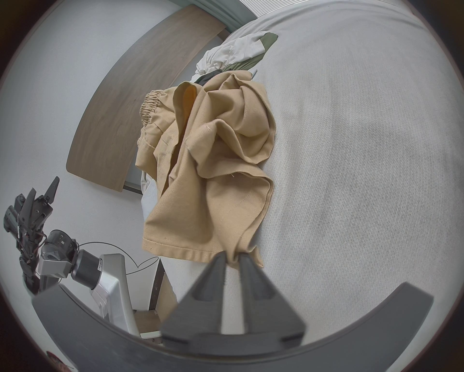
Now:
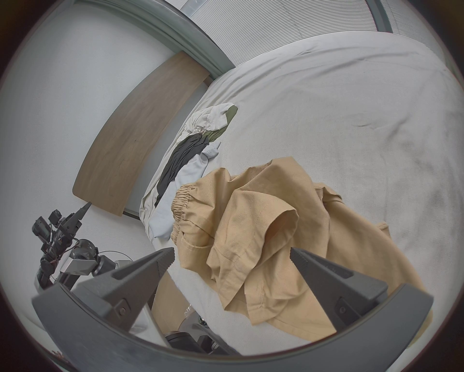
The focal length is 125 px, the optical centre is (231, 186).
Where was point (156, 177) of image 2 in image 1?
hidden
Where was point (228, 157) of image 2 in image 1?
[280, 82]
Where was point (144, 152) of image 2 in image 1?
hidden
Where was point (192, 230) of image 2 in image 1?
moved
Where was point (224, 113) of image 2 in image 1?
[258, 39]
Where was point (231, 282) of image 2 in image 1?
moved
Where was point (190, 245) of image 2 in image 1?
moved
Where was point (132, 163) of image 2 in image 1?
[131, 127]
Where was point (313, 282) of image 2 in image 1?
on the gripper
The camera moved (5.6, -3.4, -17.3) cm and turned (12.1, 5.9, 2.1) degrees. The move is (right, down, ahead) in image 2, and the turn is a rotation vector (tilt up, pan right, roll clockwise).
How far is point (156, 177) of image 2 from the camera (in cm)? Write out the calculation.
In image 1: hidden, so can't triangulate
Depth ≈ 72.1 cm
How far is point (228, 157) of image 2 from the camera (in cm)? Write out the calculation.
In image 1: (280, 82)
Lens distortion: too large to triangulate
Depth ≈ 34.5 cm
